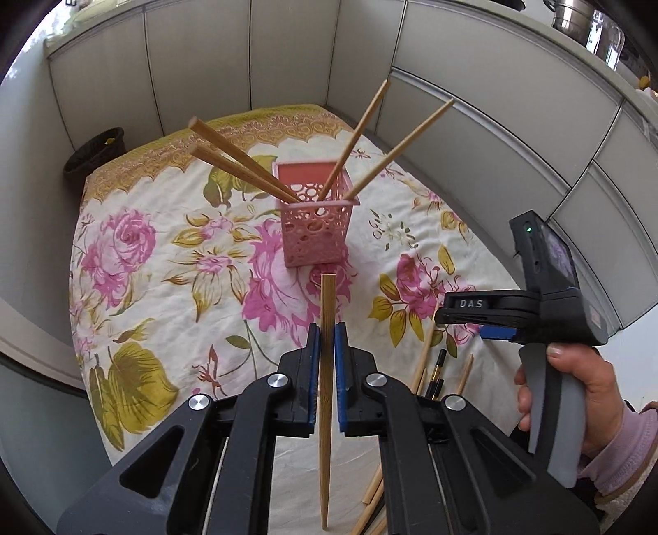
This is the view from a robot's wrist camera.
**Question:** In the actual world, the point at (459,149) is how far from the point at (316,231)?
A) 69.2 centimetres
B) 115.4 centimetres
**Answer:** A

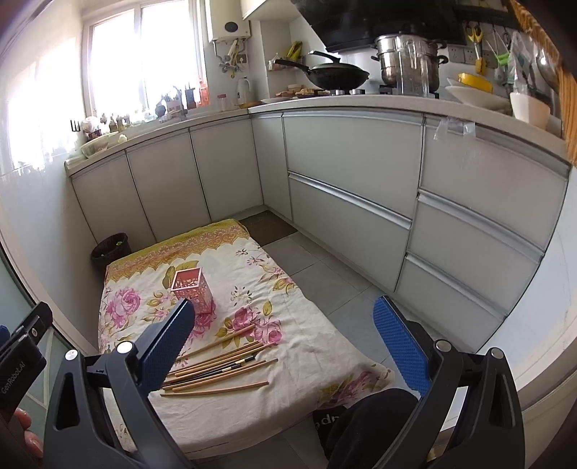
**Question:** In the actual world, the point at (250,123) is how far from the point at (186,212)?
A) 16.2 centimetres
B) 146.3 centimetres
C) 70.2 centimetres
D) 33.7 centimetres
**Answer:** C

